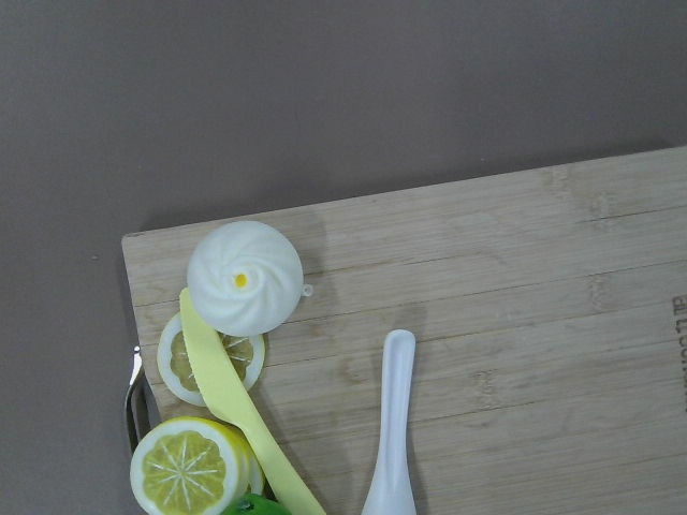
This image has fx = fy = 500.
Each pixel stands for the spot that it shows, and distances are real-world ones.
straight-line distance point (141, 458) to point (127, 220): 133 mm
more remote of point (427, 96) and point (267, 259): point (427, 96)
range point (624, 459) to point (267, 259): 234 mm
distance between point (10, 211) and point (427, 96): 253 mm
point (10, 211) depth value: 291 mm
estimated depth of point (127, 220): 292 mm
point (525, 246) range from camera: 282 mm
